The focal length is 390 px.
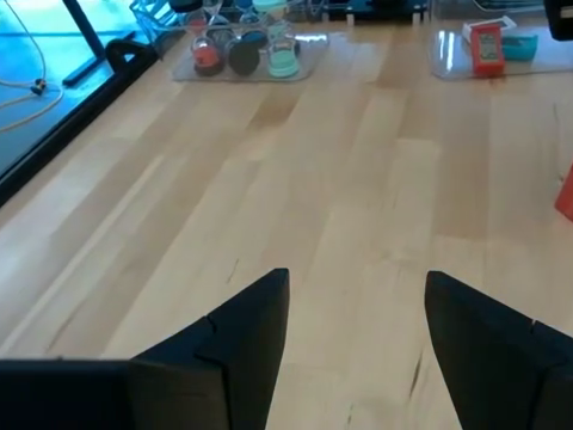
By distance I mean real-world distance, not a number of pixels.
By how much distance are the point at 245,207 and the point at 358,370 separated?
0.198 metres

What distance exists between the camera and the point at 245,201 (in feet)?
1.318

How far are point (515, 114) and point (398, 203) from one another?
0.621 ft

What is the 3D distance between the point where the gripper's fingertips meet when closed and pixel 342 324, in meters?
0.195

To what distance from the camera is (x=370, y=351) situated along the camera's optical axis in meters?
0.272

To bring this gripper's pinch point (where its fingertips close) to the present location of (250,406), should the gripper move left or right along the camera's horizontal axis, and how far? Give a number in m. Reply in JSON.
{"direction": "left", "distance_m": 0.026}

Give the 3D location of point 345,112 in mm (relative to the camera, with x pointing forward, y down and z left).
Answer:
(472, -126, -74)

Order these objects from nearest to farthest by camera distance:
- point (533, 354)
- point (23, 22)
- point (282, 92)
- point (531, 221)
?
1. point (533, 354)
2. point (531, 221)
3. point (282, 92)
4. point (23, 22)

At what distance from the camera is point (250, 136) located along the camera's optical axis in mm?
477

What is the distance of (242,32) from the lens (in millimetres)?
533

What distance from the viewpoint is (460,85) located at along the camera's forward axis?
466 mm

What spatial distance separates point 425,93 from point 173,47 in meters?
0.365

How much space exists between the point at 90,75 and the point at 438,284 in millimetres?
3183

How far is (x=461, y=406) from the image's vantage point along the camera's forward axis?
81 mm

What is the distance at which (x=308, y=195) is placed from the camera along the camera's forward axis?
391mm

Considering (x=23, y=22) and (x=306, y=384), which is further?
(x=23, y=22)

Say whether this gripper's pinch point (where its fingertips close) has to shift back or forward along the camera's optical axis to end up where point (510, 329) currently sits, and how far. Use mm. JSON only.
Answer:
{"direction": "back", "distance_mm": 41}

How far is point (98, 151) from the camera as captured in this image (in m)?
0.519

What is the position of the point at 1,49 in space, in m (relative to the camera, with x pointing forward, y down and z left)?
(3.372, -1.356, 2.323)

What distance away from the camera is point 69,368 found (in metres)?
0.037

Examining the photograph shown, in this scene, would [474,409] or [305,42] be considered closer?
[474,409]

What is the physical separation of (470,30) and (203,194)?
39.5cm

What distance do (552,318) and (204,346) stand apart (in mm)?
286

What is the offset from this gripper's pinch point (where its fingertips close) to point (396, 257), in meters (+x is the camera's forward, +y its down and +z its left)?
(0.212, 0.016, -0.074)

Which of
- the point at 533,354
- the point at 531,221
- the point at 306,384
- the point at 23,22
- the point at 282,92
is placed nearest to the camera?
the point at 533,354

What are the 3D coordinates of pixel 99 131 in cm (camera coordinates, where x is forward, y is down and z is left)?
(55.0, -11.3, 25.4)

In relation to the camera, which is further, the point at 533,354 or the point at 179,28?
the point at 179,28
